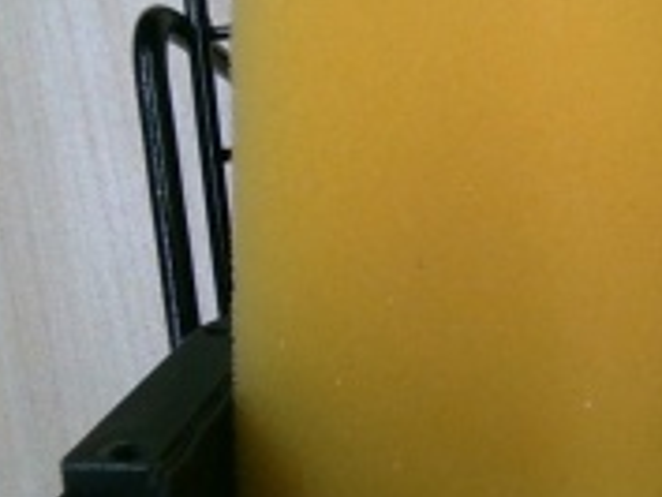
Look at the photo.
the sponge at 604,222 distance to camera: 5.8 cm
the spot at 61,121 distance to camera: 16.6 cm
the spot at 87,244 distance to camera: 16.5 cm
the spot at 125,95 distance to camera: 16.3 cm
the spot at 525,170 distance to camera: 5.9 cm
